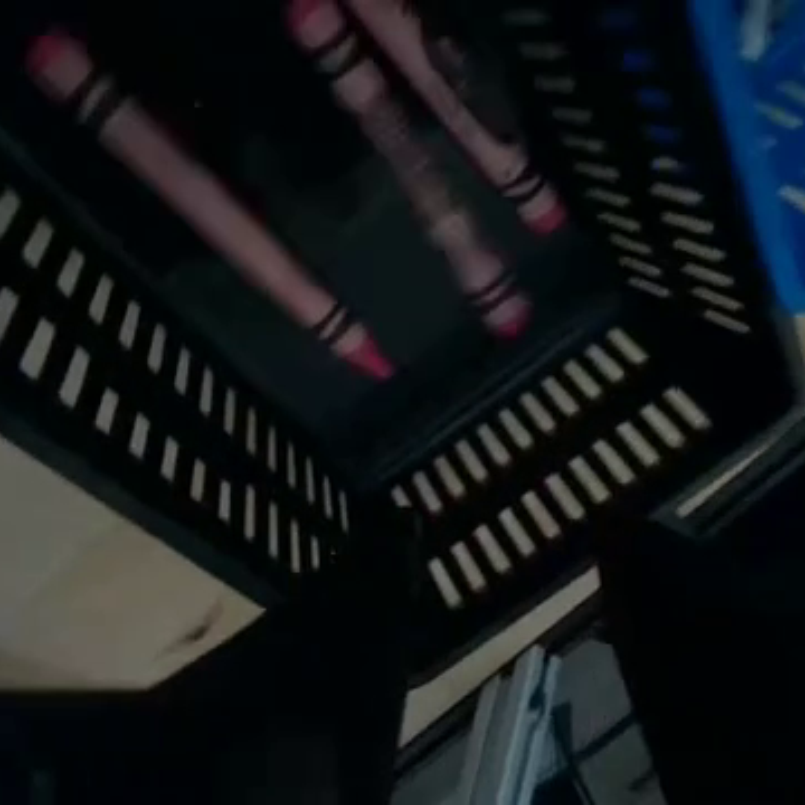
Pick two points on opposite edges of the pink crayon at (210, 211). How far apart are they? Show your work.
Physical span: about 9.3 cm
Endpoints: (35, 40), (380, 379)
Apparent span = sqrt((380 - 35)^2 + (379 - 40)^2) = 484 px
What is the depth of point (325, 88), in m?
0.135
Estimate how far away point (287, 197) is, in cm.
14.4
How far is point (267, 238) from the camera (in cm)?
14.7
